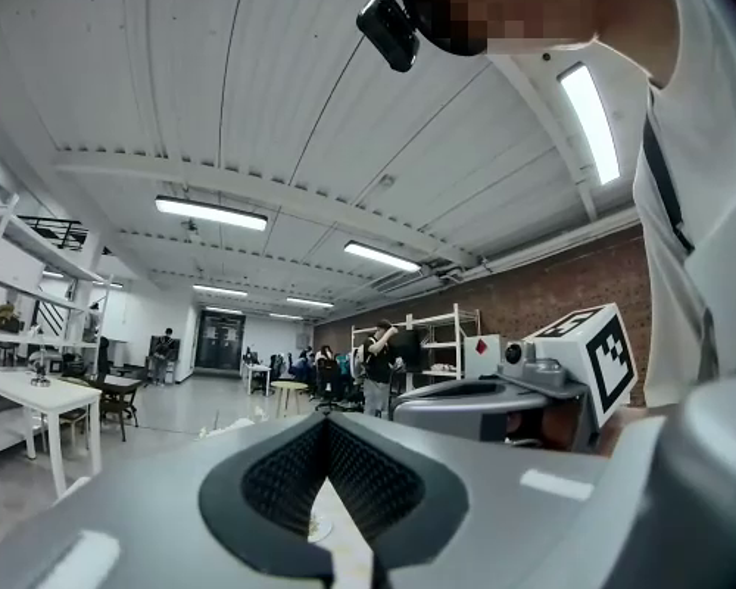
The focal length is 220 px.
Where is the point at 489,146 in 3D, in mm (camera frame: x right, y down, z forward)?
(1126, -1309, 1743)

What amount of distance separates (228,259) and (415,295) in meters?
3.943

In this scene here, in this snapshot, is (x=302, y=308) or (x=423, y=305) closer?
(x=423, y=305)

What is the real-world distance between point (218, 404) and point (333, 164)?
461.7 cm

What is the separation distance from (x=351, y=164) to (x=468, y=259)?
2.660 m

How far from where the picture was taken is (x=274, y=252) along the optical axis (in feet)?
11.985

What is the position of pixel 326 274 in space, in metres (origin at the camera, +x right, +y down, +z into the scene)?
(-0.853, -0.415, 4.495)

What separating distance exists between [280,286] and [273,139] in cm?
404.4

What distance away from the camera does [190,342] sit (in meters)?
4.449

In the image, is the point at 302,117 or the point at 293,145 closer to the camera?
the point at 302,117

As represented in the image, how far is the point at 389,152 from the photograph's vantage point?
1852 mm

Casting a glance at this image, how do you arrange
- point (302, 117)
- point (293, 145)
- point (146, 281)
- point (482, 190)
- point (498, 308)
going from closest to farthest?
point (302, 117)
point (293, 145)
point (482, 190)
point (498, 308)
point (146, 281)

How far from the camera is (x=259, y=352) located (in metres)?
4.914

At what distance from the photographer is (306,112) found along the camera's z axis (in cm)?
139.2

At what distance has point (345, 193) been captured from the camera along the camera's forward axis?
2357 millimetres

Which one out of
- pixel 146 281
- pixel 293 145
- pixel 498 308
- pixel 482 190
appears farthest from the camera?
pixel 146 281

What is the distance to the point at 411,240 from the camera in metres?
3.005

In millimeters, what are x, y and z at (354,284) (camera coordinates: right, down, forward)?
(-306, -214, 4919)

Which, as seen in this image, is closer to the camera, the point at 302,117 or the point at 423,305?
the point at 302,117

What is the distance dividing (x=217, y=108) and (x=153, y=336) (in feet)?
18.319

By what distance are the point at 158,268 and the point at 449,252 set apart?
621.0 cm

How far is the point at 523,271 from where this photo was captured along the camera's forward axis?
3.194 meters

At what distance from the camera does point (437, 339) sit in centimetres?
428.3
